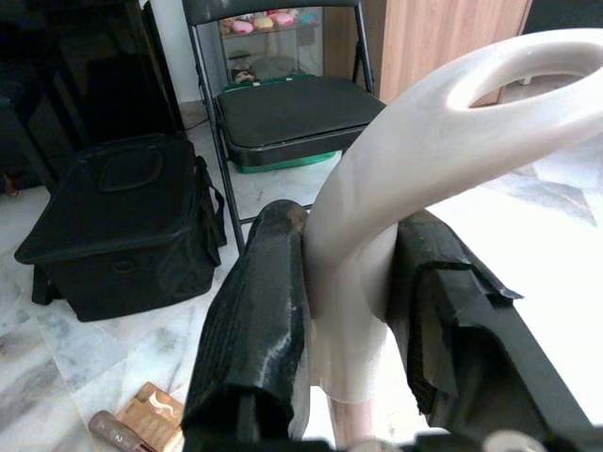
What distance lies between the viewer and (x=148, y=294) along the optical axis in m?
0.917

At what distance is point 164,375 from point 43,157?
660mm

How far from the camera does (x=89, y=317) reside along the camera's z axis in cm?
93.5

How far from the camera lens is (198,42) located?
0.859 metres

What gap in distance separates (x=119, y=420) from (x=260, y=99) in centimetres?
75.9

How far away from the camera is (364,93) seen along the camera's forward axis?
0.929 metres

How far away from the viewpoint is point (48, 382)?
0.835 metres

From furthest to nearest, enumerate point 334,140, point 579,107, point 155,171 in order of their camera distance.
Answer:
point 155,171, point 334,140, point 579,107

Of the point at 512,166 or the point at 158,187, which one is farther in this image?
the point at 158,187

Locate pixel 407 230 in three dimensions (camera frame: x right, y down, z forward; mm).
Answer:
(20, 2, 73)

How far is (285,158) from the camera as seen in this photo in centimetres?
77.8

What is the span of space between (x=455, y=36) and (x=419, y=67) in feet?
0.501

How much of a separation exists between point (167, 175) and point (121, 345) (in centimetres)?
42.8

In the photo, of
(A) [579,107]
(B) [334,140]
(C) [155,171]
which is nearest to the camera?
(A) [579,107]

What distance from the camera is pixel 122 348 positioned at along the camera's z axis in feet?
2.898

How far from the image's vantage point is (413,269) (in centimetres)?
6.7

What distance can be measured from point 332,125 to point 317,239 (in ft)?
2.503

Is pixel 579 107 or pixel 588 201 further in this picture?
pixel 588 201

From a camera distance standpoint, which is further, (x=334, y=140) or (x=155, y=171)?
(x=155, y=171)

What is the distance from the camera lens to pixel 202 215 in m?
0.955

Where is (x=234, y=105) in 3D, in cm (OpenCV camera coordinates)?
(-16.0, -27.3, 90.8)

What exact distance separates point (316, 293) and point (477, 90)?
0.159 ft

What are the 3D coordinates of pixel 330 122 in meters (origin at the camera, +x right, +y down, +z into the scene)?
(0.062, -0.208, 0.815)
